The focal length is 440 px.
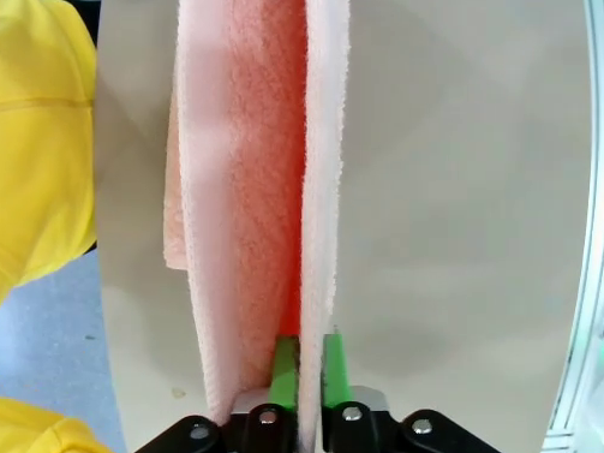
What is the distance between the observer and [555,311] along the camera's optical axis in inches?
17.79

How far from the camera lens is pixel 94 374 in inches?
61.81

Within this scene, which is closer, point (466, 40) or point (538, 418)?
point (466, 40)

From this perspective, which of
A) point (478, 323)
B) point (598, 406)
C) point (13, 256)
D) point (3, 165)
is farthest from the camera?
point (598, 406)

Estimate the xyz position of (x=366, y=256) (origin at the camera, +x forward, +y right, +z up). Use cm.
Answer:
(47.3, 7.1, -3.3)

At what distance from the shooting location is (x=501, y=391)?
47.5 centimetres

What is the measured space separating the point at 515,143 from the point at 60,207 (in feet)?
1.726

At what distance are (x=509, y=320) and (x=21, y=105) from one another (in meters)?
0.588

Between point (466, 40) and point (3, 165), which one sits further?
point (466, 40)

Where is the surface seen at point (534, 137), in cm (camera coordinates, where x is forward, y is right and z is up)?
(42.8, 25.7, 10.1)

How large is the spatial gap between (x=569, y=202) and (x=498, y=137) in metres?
0.114

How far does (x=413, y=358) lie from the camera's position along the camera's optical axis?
48.3cm

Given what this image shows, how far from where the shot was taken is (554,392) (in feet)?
1.527

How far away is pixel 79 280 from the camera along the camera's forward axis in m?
1.514

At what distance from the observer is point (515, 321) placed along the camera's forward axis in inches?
18.12

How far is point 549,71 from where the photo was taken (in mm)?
414

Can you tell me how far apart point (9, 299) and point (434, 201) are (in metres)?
1.851

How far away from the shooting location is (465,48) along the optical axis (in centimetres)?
42.5

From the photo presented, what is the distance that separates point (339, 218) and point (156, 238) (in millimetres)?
219

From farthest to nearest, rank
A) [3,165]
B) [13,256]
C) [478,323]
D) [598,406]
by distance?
1. [598,406]
2. [478,323]
3. [13,256]
4. [3,165]

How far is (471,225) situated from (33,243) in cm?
48.5

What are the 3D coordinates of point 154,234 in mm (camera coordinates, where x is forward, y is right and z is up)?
(504, -178, -9)
